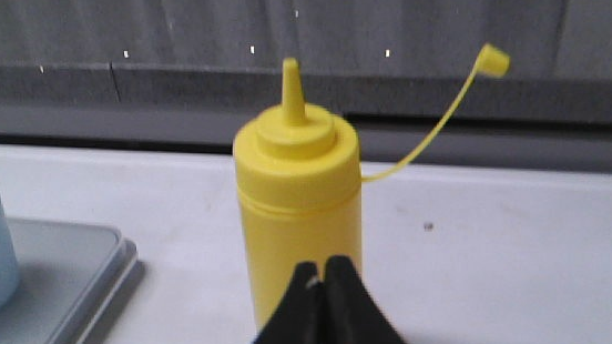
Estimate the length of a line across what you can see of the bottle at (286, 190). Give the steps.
Actual size ≈ 5.9 cm
Edges: (238, 197), (360, 181)
Size in pixels = √((360 − 238)² + (197 − 181)²) = 123 px
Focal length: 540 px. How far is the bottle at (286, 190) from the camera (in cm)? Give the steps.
Distance = focal length × actual size / size in pixels = 540 × 5.9 / 123 = 25.9 cm
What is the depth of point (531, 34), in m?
0.561
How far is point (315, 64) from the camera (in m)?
0.519
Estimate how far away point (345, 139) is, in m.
0.265
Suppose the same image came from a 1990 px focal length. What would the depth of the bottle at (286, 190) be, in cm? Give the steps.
Distance = focal length × actual size / size in pixels = 1990 × 5.9 / 123 = 95.5 cm
